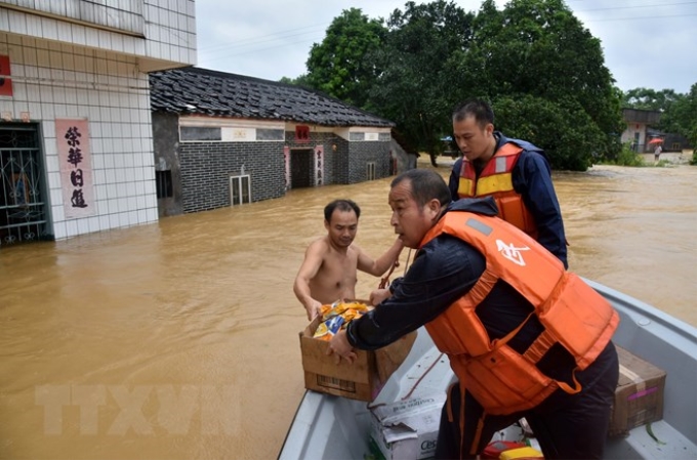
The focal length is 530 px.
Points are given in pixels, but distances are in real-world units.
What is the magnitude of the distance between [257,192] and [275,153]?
4.34ft

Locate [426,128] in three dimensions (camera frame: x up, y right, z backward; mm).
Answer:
(5118, 3955, -26578)

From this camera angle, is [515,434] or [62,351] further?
[62,351]

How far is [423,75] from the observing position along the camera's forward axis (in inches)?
992

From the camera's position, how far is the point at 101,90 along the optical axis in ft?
30.0

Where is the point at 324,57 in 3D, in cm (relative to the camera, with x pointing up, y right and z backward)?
(998, -140, -3055)

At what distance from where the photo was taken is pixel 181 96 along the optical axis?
40.5 ft

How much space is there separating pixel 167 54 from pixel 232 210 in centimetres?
436

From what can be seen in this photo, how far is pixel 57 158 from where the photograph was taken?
852 centimetres

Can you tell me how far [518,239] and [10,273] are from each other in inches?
288

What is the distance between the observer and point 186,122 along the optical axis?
11.6 meters

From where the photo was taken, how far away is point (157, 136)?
11.0m

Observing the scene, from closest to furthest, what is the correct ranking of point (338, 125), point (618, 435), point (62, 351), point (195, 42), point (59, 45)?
1. point (618, 435)
2. point (62, 351)
3. point (59, 45)
4. point (195, 42)
5. point (338, 125)

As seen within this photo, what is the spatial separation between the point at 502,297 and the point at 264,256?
22.8 feet

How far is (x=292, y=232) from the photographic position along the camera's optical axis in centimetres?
1042

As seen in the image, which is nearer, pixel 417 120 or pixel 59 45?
pixel 59 45

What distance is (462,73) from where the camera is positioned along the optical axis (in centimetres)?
2348

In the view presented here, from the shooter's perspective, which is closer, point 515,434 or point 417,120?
point 515,434

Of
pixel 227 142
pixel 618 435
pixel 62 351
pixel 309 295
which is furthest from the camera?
pixel 227 142

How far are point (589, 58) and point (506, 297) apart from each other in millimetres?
23970

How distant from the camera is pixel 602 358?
6.40 feet

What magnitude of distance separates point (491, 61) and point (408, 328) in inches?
928

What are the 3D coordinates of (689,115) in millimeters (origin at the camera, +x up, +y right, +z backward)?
(10491, 31144, -48156)
